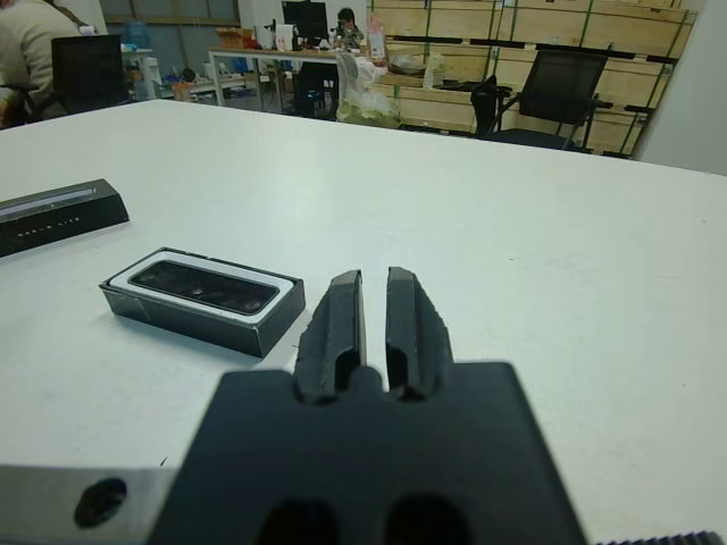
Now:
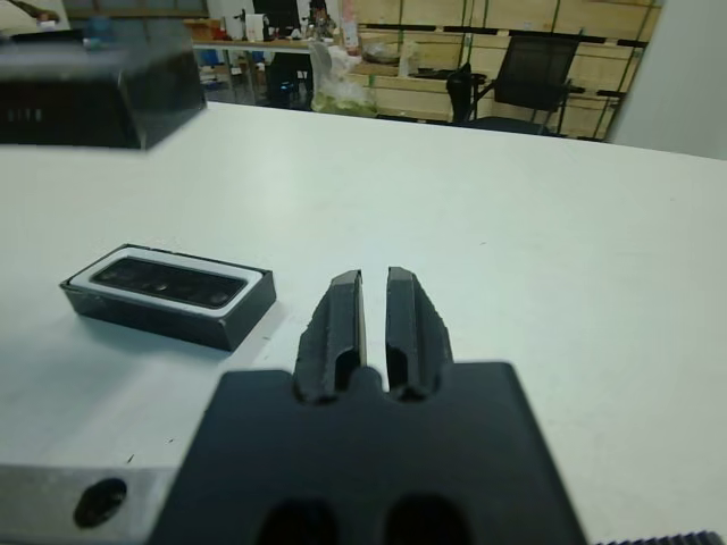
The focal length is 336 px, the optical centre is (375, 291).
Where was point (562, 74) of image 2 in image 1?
[590, 88]
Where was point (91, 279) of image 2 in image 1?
[129, 281]
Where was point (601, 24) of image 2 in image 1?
[630, 40]
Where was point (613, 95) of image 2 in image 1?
[642, 111]
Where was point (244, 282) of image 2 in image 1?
[276, 289]
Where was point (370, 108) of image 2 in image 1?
[394, 118]
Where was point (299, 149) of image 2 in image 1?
[327, 158]
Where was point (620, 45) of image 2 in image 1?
[650, 62]
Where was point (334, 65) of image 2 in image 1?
[360, 75]
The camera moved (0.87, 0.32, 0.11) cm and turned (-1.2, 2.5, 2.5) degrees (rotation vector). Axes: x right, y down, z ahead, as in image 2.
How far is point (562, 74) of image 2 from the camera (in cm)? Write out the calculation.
In image 1: (590, 88)
Lens distortion: small
Corrected for the turn = (590, 88) rotated by (1.2, -2.5, -2.5) degrees = (564, 75)
Disparity in x = 564 - 562 = 2 px, too small to triangulate
Estimated depth: about 194.1 cm
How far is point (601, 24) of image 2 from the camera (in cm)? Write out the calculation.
In image 1: (630, 40)
Lens distortion: too large to triangulate
Estimated depth: about 193.2 cm
